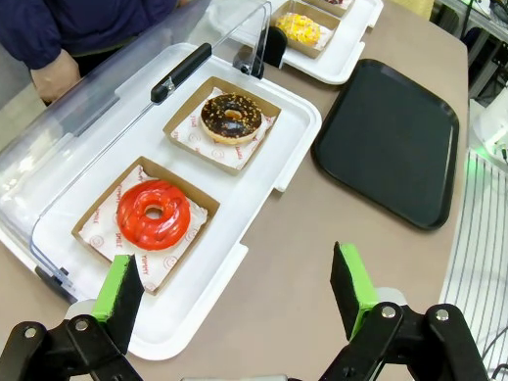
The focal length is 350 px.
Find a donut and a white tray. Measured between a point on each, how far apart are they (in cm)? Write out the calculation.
Donut: pixel (151, 233), depth ≈ 40.6 cm
White tray: pixel (170, 316), depth ≈ 38.1 cm
Difference across the image ≈ 9.9 cm
Depth difference = 40.6 − 38.1 = 2.5 cm
Total distance = √(difference across the image² + depth difference²) = √(9.9² + 2.5²) = 10.2 cm
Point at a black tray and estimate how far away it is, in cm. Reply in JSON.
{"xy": [388, 138], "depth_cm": 58.5}
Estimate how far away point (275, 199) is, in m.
0.494
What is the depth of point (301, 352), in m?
0.373
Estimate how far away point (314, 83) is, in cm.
63.9
